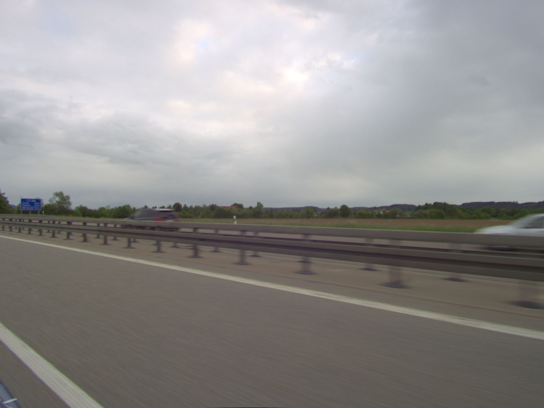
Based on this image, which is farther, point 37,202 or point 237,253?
point 37,202

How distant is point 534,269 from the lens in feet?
16.8

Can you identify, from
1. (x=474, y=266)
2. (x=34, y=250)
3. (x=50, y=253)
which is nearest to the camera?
(x=474, y=266)

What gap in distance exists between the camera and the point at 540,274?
5012mm

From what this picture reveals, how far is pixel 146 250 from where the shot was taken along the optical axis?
1178 cm

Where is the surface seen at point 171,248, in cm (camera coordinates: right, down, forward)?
(-405, 175, 1340)

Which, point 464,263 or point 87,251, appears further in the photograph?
point 87,251

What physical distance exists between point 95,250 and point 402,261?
1013cm

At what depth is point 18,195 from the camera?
72.3 metres

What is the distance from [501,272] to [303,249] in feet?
11.6

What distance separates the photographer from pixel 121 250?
11487mm

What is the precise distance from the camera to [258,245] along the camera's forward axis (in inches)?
326

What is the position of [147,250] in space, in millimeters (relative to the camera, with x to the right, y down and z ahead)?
(-4504, 1614, 11946)

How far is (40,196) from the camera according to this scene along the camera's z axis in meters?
75.1

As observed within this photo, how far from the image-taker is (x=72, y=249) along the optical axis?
38.8 ft

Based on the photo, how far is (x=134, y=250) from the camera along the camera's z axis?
38.0 ft

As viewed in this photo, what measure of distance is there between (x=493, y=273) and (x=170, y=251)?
9.78 m

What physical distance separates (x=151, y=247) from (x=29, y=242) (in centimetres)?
579

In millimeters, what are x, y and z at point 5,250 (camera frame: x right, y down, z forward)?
(-9768, 1640, 11880)

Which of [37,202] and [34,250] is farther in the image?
[37,202]

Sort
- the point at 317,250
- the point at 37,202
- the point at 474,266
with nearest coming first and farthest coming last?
the point at 474,266 → the point at 317,250 → the point at 37,202

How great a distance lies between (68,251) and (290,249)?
8326 millimetres

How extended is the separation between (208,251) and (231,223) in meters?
3.84
